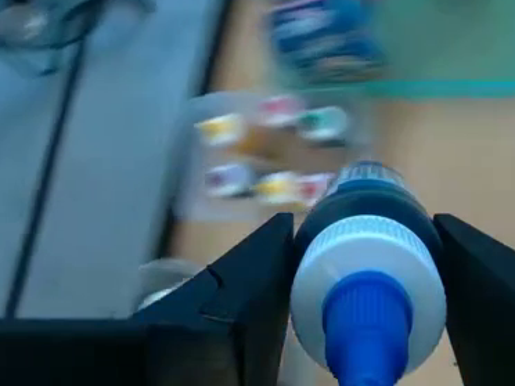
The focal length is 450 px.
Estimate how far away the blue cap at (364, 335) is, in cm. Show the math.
Real size ~ 1.3 cm
Edge pixels: (326, 335), (407, 335)
Apparent size = 407 - 326 = 81 px
Depth = focal length * real size / apparent size = 450 * 1.3 / 81 = 7.2 cm
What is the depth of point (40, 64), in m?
1.827
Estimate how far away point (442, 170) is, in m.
0.434
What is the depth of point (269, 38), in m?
0.374
